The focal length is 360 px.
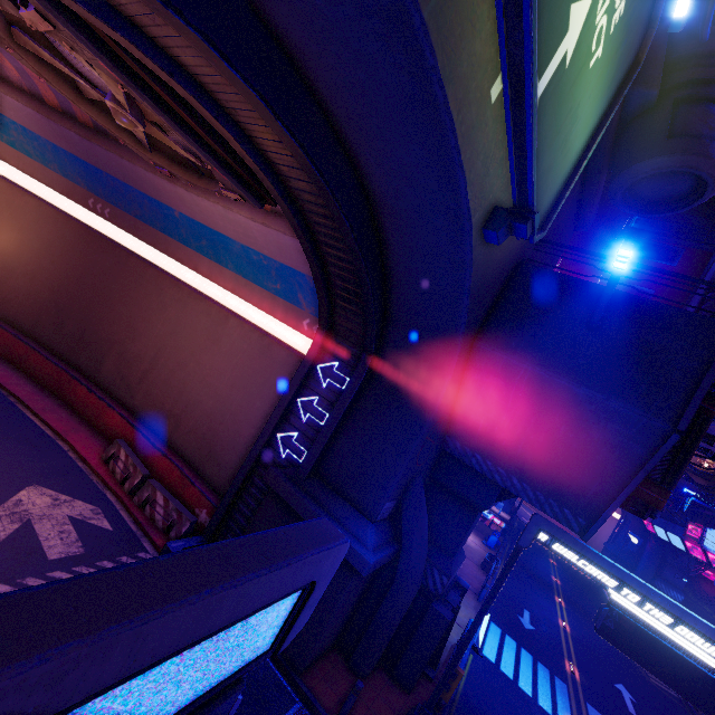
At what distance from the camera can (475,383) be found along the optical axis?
1107 cm

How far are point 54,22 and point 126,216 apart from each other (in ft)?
43.1

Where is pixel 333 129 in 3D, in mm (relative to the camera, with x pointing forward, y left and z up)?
(6617, 445, 4229)

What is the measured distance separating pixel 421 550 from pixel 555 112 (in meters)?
11.7

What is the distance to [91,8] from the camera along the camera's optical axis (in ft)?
16.8

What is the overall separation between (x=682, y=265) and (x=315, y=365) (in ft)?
246

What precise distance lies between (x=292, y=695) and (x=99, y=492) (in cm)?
917

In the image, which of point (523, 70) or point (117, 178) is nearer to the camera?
point (523, 70)

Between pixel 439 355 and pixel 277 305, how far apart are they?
7.22m

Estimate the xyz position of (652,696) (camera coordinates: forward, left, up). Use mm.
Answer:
(21719, -17952, -20599)

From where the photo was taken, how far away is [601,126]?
27.2ft

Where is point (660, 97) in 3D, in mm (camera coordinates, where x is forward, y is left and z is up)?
(9906, -8405, 7198)

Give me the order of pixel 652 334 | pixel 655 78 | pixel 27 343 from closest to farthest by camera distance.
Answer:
pixel 652 334
pixel 655 78
pixel 27 343

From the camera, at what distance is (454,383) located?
35.4 feet

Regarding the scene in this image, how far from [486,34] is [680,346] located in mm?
7964

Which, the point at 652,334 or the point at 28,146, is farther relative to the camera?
the point at 28,146

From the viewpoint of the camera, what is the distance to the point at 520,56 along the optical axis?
438 centimetres

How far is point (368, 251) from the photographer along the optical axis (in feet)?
29.6

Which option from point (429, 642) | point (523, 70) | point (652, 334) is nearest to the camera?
point (523, 70)

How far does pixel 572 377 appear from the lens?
9.12 m

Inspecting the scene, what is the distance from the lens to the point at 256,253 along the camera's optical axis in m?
13.9

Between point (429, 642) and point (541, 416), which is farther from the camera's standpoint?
point (429, 642)

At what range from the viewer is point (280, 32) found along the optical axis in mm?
5016
